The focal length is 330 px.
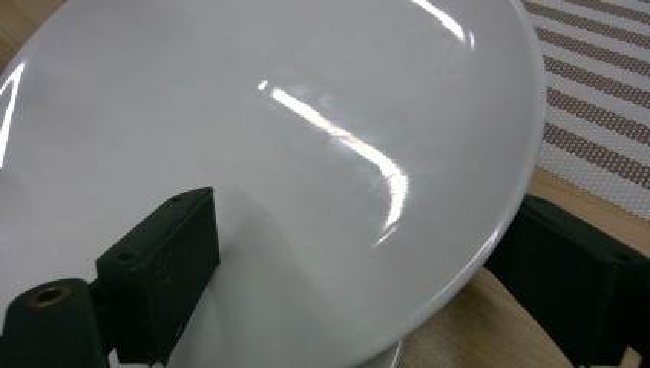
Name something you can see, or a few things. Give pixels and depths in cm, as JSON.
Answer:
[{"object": "plate", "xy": [307, 154], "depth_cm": 11.2}]

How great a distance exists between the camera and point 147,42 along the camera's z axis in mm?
154

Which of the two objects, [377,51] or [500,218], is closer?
[500,218]

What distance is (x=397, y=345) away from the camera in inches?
3.97

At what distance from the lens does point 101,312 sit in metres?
0.061

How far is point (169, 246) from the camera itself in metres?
0.069

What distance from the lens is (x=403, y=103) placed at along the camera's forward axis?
10.5cm

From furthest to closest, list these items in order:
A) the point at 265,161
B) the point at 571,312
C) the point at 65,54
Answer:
the point at 65,54
the point at 265,161
the point at 571,312

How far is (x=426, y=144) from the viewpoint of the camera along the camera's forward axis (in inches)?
3.78

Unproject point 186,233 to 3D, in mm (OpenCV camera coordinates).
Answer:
(-31, 11, 76)

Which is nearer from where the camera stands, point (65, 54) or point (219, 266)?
point (219, 266)

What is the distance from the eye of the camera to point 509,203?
0.077 metres

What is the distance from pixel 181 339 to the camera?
0.085m

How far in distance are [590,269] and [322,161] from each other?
2.82 inches

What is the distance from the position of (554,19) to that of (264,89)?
6.84 inches

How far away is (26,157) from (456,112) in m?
0.153

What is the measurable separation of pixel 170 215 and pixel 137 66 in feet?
0.354

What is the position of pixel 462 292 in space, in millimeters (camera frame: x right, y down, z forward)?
(46, 36, 110)
